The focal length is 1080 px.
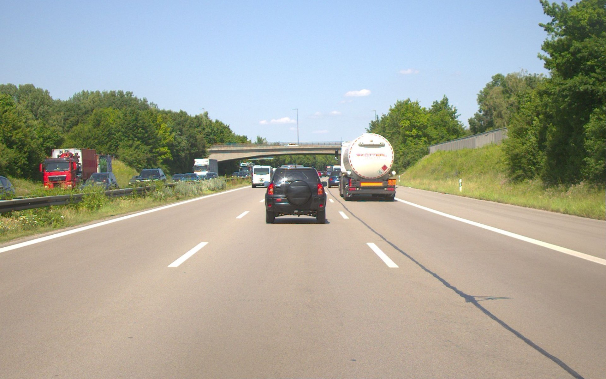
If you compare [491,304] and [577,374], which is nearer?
[577,374]

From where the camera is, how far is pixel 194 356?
8862 mm

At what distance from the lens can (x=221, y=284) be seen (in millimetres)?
14476

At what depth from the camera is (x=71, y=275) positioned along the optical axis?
1570cm

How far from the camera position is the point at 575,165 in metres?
56.5

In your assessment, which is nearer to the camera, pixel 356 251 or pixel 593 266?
pixel 593 266

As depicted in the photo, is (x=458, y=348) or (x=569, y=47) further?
(x=569, y=47)

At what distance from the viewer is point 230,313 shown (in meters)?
11.5

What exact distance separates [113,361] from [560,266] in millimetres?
10511

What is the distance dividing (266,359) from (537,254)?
12185 mm

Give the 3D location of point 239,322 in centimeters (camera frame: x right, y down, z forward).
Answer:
(-62, 136, 1084)

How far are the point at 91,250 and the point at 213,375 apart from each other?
12.5m

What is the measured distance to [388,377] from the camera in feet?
26.4

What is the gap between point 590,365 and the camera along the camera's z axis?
8639 millimetres

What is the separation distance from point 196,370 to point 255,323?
2.59m

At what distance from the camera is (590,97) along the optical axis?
179ft

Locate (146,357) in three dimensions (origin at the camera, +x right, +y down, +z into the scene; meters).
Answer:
(-1.26, 1.39, 8.82)

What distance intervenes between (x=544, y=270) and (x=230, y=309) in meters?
6.72

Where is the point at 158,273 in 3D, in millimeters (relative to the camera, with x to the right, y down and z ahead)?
(-2110, 1290, 16026)

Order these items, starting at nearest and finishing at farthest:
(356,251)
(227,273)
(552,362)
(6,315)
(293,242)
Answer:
1. (552,362)
2. (6,315)
3. (227,273)
4. (356,251)
5. (293,242)

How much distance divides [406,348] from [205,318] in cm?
258

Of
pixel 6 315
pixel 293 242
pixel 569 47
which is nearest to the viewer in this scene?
pixel 6 315

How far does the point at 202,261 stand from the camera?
59.4 ft
